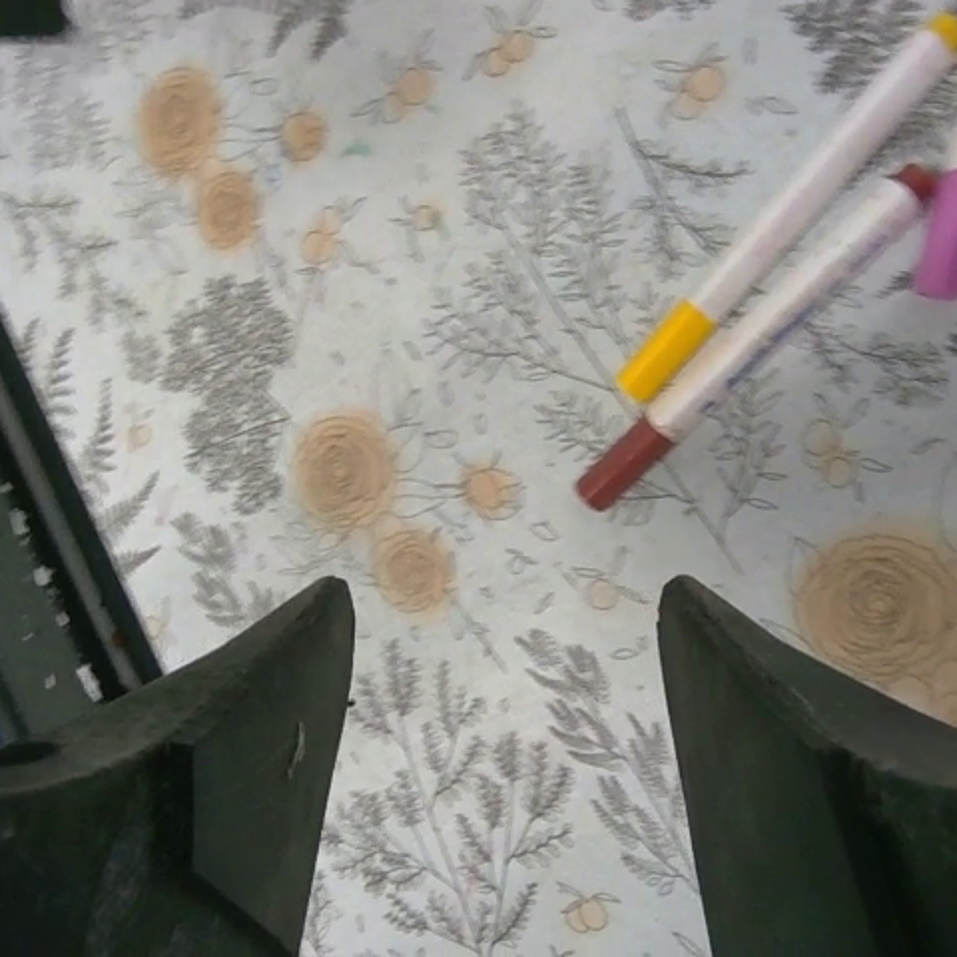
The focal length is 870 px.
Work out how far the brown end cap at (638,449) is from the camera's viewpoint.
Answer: 0.244 metres
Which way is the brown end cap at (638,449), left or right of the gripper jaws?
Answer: right
